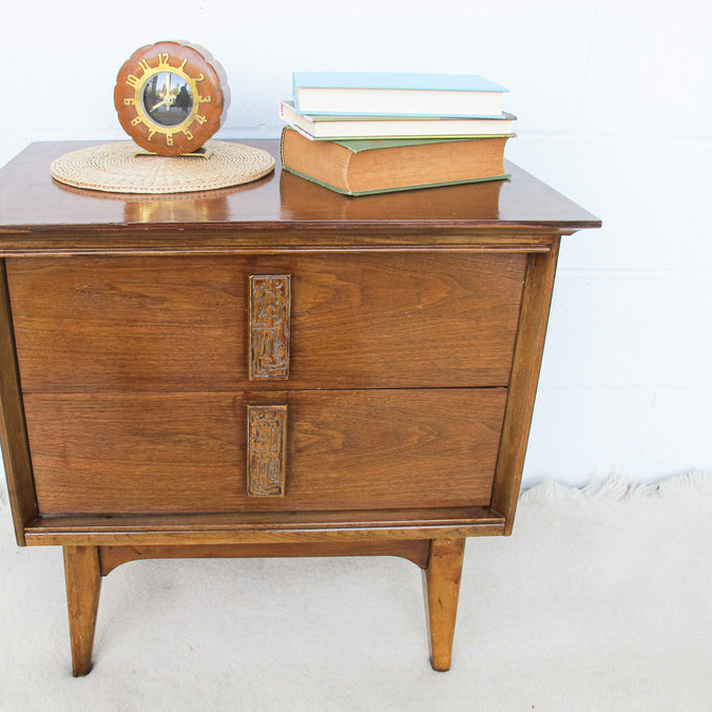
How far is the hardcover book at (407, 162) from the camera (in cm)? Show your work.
Edge pixels: (280, 162), (508, 174)
Real size ≈ 27.2 cm
Size in pixels = sqrt((508 - 280)^2 + (174 - 162)^2) = 228 px
Focal length ≈ 710 px
Depth = focal length * real size / size in pixels = 710 * 27.2 / 228 = 84.7 cm
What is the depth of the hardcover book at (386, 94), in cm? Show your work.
Edge pixels: (292, 93), (503, 96)
Real size ≈ 24.7 cm
Size in pixels = sqrt((503 - 292)^2 + (96 - 93)^2) = 211 px
Depth = focal length * real size / size in pixels = 710 * 24.7 / 211 = 83.1 cm
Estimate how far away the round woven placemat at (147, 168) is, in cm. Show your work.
Edge pixels: (50, 166), (275, 166)
Real size ≈ 28.1 cm
Size in pixels = 275 - 50 = 225 px
Depth = focal length * real size / size in pixels = 710 * 28.1 / 225 = 88.7 cm
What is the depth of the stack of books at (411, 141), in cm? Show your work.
Edge pixels: (282, 131), (514, 135)
Real size ≈ 27.3 cm
Size in pixels = sqrt((514 - 282)^2 + (135 - 131)^2) = 232 px
Depth = focal length * real size / size in pixels = 710 * 27.3 / 232 = 83.5 cm
